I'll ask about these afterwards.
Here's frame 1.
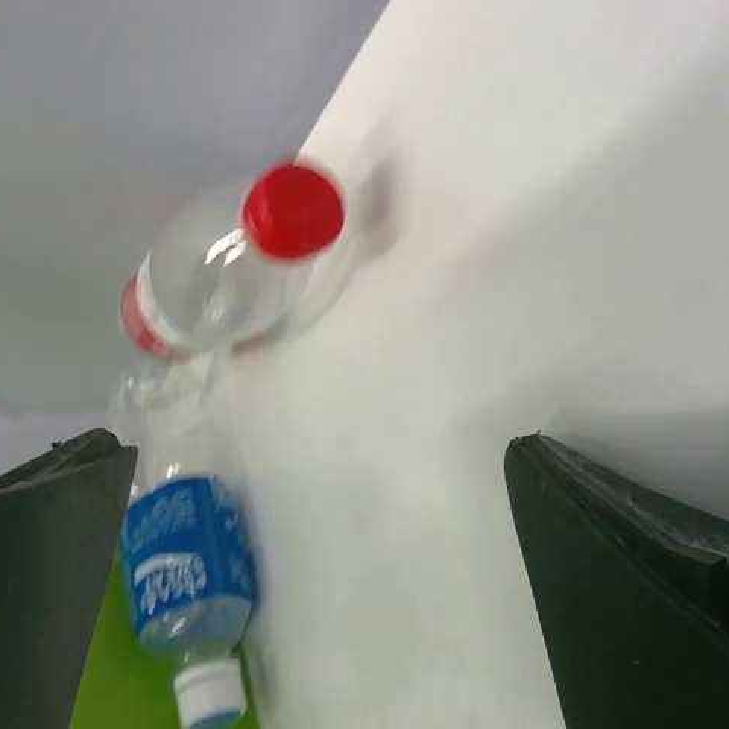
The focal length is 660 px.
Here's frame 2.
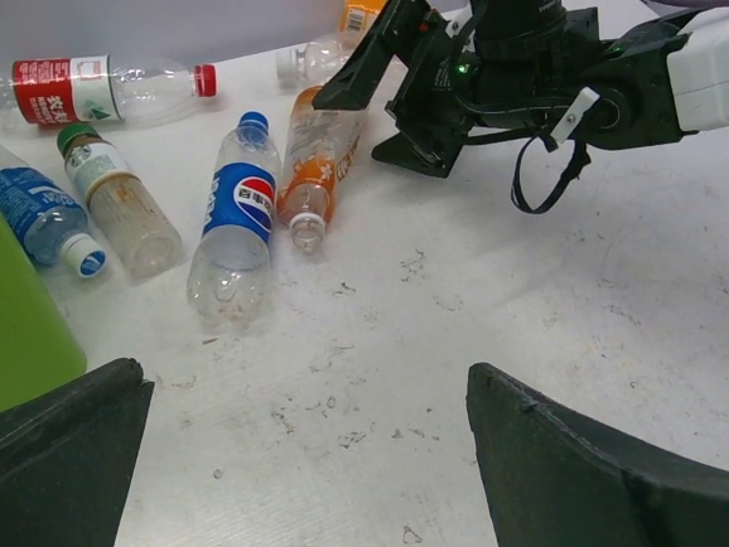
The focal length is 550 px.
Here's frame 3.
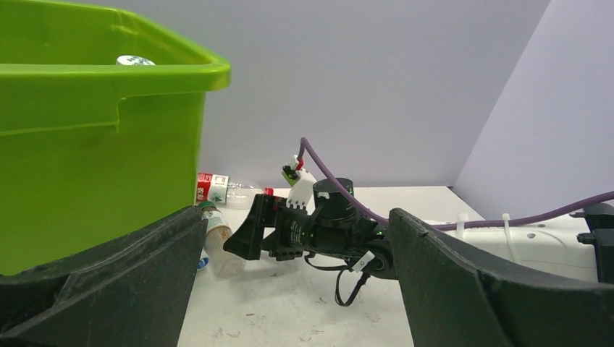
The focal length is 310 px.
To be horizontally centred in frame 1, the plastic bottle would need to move right.
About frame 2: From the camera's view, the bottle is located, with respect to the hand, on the left.
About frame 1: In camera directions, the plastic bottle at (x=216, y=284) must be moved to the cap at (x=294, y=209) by 1.4 inches right, 0.7 inches up and 2.5 inches back.
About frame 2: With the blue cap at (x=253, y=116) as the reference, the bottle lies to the left in the picture.
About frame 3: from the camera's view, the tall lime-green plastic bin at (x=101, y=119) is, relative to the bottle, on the left.
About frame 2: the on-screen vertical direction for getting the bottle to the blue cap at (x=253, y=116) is up
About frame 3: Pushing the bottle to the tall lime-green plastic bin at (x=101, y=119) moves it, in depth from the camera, closer
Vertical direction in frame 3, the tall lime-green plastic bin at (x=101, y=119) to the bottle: down.
